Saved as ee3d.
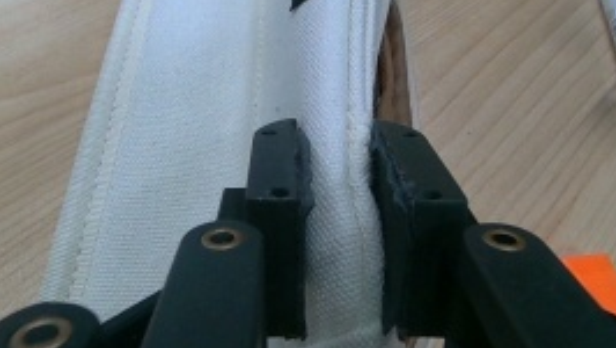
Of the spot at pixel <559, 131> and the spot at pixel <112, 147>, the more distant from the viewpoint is the spot at pixel <559, 131>.
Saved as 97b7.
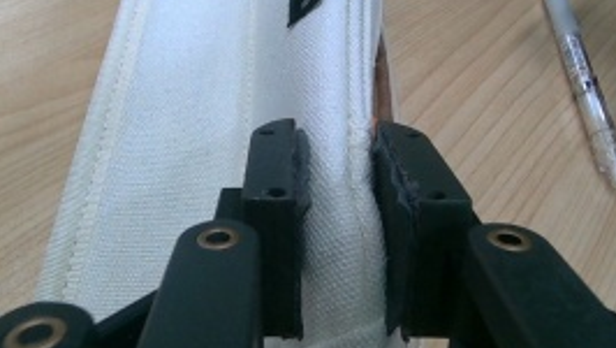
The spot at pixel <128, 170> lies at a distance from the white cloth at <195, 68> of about 5.1 cm.
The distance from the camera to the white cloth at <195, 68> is 20.0 cm.
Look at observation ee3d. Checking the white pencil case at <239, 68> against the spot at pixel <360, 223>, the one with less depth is the spot at pixel <360, 223>.
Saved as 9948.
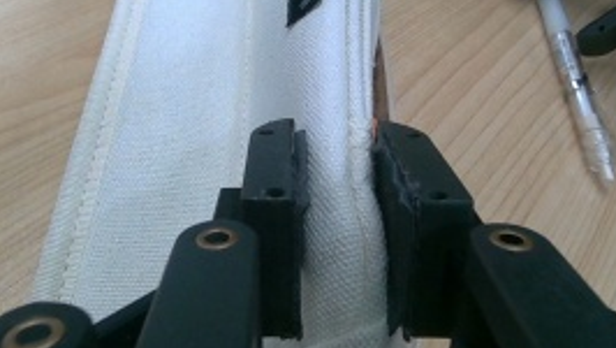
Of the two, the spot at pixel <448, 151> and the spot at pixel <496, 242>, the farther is the spot at pixel <448, 151>.
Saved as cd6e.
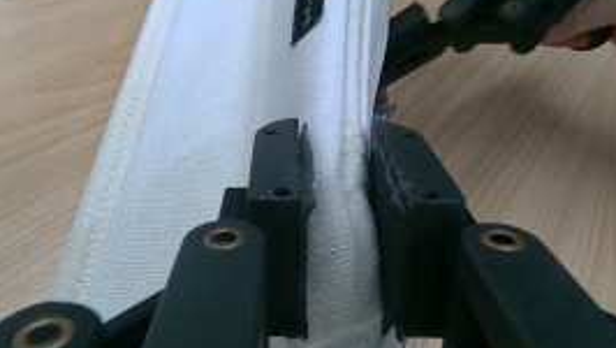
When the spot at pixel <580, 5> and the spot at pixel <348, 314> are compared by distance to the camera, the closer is the spot at pixel <348, 314>.
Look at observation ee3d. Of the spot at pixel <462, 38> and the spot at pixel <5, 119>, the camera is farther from the spot at pixel <462, 38>.
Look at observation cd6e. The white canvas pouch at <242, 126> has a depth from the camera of 19.2 cm.
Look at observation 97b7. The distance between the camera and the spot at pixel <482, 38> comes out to 26.8 cm.
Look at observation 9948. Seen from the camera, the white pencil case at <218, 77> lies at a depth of 19.8 cm.
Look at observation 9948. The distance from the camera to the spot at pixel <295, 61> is 14.6 cm.
